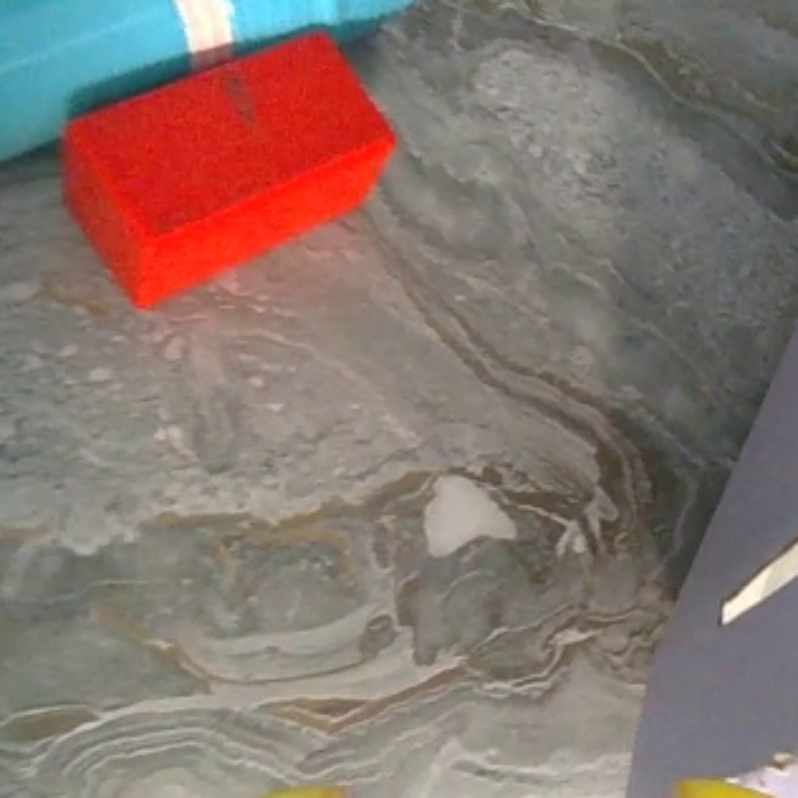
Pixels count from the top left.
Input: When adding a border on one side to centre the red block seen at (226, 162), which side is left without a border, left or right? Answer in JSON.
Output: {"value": "right"}
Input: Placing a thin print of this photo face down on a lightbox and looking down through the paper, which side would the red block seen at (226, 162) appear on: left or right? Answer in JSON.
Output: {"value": "right"}
